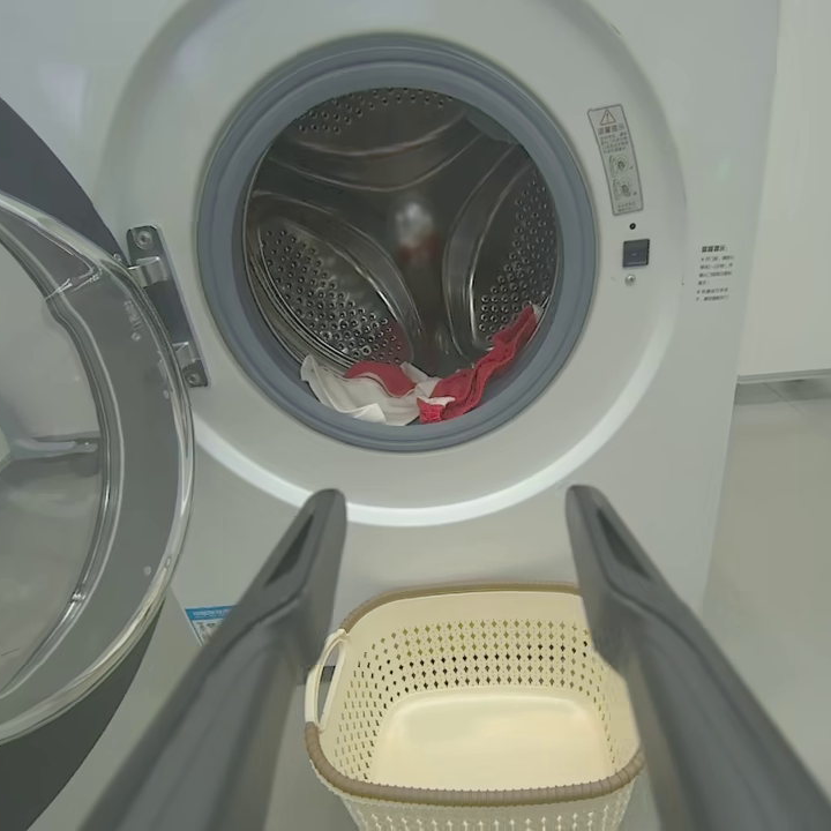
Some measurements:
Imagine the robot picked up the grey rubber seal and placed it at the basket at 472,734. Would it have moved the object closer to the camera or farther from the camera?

farther

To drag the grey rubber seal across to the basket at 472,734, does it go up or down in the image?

down

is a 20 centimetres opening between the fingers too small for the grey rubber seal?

yes

